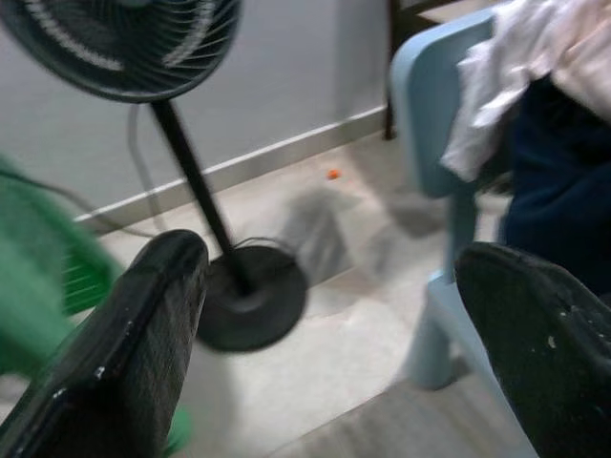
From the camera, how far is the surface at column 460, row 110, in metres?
roughly 0.387 metres
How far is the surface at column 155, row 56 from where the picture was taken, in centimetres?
roughly 43.1 centimetres
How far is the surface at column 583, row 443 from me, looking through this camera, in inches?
roughly 2.4 inches
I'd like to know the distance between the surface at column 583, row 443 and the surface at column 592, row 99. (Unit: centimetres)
roughly 31.3 centimetres
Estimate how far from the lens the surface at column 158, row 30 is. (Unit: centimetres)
roughly 42.2 centimetres
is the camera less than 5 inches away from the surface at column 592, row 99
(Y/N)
N
